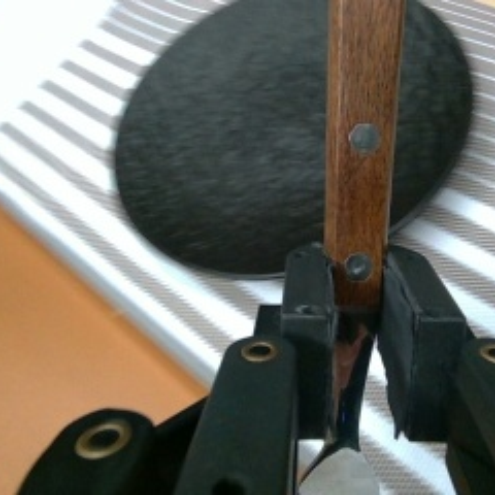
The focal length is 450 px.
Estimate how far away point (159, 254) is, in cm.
25.2
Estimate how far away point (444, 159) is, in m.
0.214
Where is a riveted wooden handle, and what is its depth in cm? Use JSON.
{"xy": [366, 34], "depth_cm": 7.9}
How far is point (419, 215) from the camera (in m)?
0.228
